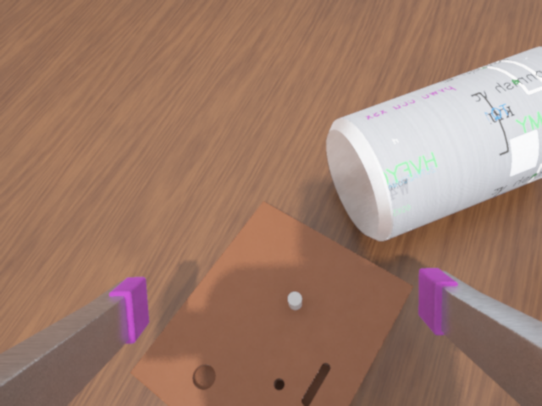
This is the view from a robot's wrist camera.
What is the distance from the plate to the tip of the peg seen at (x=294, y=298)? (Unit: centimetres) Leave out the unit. 0.8
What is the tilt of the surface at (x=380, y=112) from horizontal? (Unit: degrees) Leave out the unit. 27
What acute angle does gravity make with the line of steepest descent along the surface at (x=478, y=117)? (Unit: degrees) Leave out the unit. 75
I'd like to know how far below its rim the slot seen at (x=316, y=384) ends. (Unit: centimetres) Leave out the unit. 0.7
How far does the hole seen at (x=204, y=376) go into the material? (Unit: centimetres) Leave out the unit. 0.4
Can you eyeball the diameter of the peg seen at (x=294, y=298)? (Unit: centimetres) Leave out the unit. 0.7
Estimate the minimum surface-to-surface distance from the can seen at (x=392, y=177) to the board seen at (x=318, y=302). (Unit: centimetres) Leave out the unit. 1.1
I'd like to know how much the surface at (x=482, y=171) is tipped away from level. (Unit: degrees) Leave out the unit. 57
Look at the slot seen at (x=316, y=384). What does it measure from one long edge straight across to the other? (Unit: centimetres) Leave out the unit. 0.4
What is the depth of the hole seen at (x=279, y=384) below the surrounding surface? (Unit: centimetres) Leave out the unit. 0.9
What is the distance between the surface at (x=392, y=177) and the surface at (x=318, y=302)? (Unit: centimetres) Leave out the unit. 7.2
